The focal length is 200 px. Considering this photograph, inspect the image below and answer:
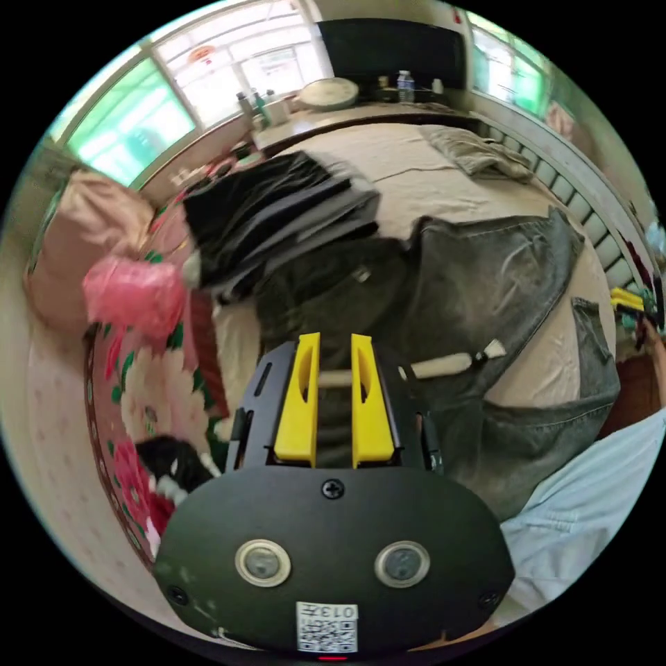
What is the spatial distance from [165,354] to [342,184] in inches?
31.95

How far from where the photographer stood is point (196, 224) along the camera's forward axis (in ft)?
1.094

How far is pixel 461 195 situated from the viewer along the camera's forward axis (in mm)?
411

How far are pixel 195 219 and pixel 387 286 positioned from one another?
1.494 ft

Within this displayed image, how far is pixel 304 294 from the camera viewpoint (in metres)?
0.353

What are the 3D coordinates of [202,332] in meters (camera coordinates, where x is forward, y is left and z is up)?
(0.429, 0.341, 0.016)

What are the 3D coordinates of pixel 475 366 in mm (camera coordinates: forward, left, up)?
(285, -239, -48)

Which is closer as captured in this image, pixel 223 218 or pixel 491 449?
pixel 491 449

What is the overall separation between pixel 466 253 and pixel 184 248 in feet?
3.597

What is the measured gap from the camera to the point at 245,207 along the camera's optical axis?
33.6 cm

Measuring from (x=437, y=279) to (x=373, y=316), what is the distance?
0.479 ft

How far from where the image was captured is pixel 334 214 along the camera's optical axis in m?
0.311

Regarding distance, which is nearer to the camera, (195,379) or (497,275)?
(497,275)

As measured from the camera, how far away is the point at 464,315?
31.5 cm

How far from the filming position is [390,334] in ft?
1.086

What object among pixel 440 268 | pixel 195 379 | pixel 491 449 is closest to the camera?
pixel 491 449

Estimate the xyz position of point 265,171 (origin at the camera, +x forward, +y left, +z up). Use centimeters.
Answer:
(33.4, 16.5, 38.6)

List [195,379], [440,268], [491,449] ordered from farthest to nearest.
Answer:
[195,379], [440,268], [491,449]

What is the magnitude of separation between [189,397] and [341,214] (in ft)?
2.207

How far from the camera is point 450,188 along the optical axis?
0.424m

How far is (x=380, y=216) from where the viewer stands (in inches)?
16.70

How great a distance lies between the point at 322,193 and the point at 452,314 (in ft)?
1.032

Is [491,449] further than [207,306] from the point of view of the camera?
No
